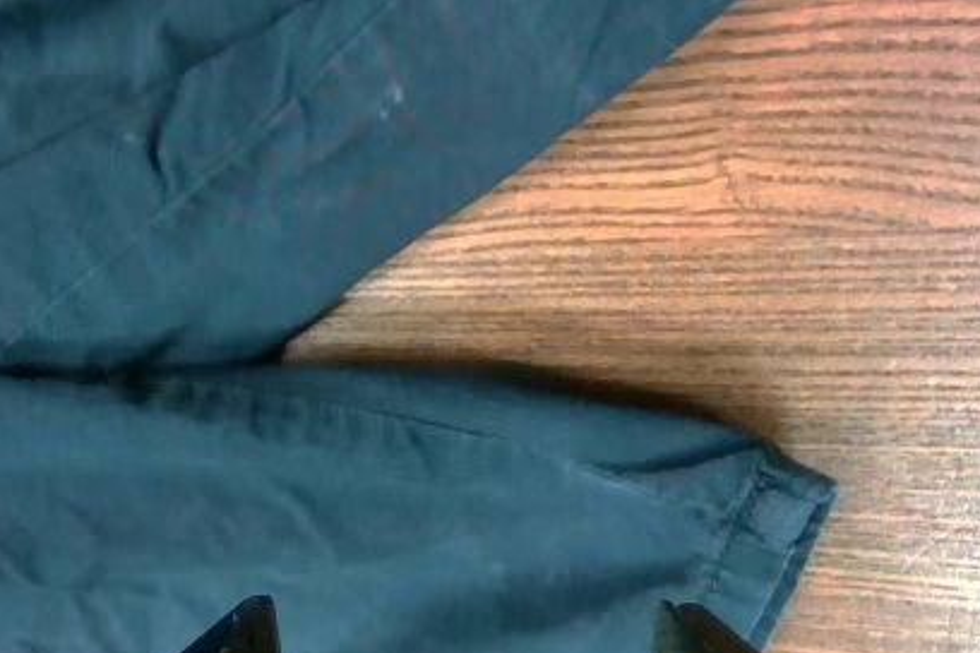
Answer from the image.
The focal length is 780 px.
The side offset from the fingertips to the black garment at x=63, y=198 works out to 0.090 metres to the left.
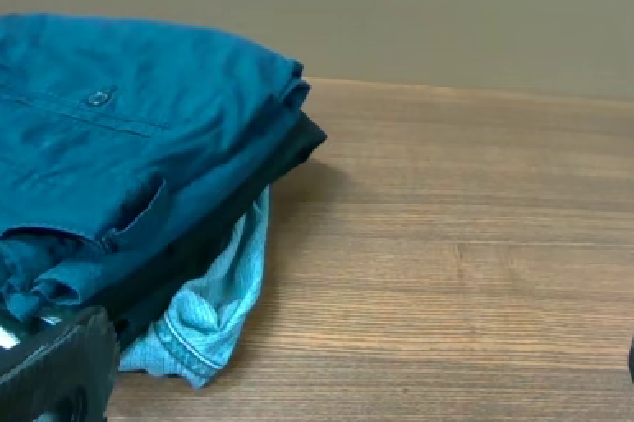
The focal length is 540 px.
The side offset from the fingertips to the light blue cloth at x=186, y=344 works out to 0.093 metres to the left.
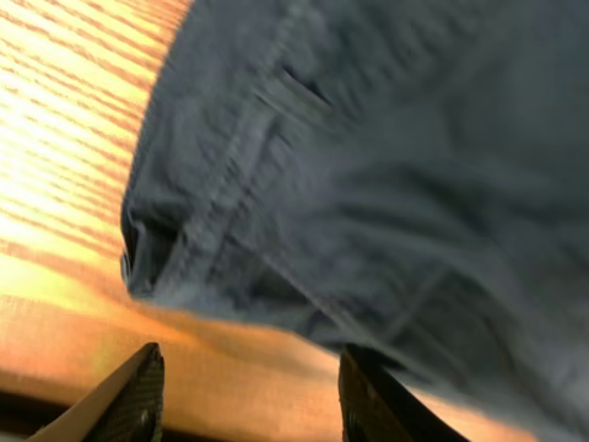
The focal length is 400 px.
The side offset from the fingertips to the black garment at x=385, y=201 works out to 0.060 metres to the right.
